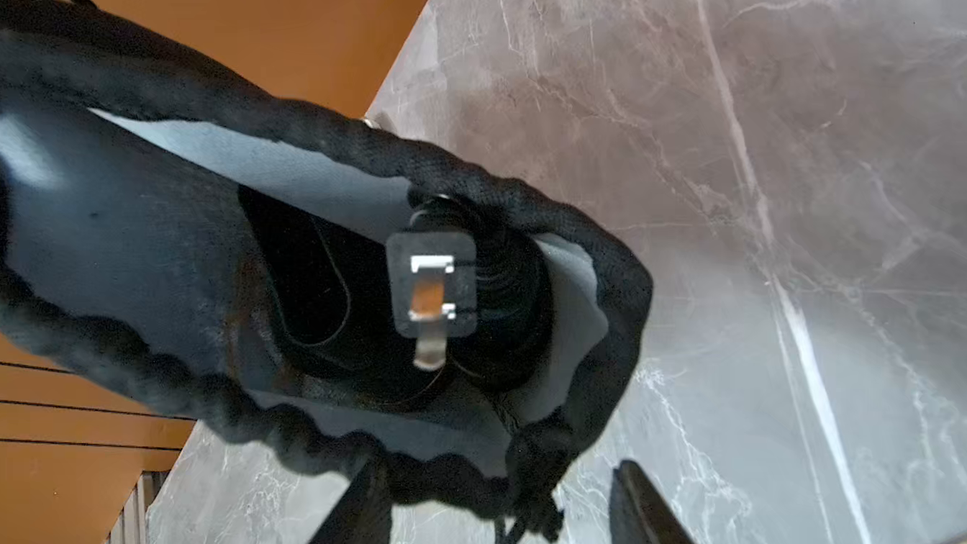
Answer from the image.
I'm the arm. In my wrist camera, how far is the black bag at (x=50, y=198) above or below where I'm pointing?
It's 1.6 inches up.

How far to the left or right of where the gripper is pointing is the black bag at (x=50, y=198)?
Should be 4.0 inches left.

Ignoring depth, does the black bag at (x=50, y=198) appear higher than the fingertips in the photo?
Yes.

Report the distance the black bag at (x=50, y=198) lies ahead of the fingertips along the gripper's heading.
1.3 inches along the approach axis.

